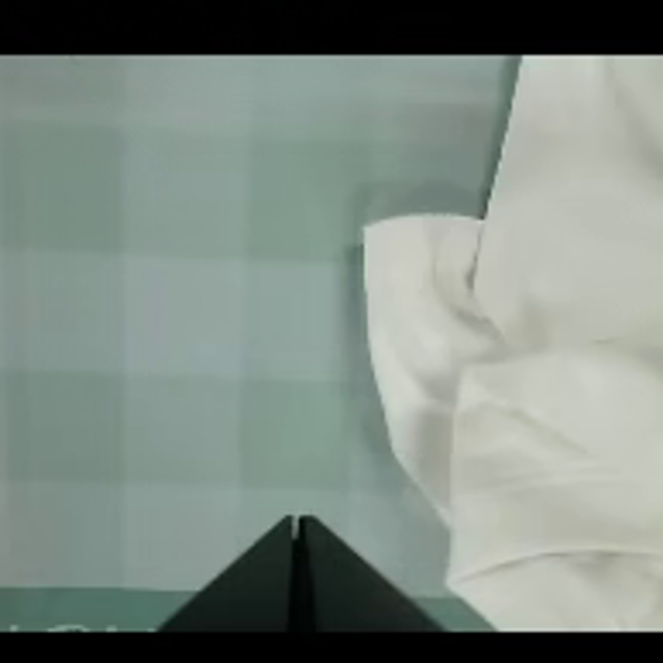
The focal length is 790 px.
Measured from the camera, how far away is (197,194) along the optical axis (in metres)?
0.271

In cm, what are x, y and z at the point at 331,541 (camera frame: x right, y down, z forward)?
(0.0, 4.7, 17.3)

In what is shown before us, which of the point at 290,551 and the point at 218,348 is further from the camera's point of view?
the point at 218,348

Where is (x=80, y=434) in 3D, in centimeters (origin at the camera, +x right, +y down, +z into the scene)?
(-9.0, 3.7, 27.7)

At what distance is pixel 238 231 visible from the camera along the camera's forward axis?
27.4 centimetres

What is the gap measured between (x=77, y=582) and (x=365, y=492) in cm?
11.4

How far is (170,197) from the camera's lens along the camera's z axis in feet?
0.886

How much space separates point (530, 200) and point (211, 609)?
0.197 meters

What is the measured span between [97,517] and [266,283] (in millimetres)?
107

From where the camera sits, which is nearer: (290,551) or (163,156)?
(290,551)

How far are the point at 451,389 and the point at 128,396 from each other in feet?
0.383

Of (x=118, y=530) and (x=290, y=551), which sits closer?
(x=290, y=551)

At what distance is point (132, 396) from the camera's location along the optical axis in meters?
0.277

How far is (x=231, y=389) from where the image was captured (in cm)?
28.2

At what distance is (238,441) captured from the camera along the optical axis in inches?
11.21

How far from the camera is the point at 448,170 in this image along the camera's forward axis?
0.279 metres

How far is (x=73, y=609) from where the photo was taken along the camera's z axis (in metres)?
0.289

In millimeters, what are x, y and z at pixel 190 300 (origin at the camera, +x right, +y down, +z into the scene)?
(-49, -11, 275)

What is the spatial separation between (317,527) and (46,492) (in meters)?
0.141

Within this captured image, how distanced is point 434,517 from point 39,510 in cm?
14.9

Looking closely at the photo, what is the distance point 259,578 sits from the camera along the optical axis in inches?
5.87
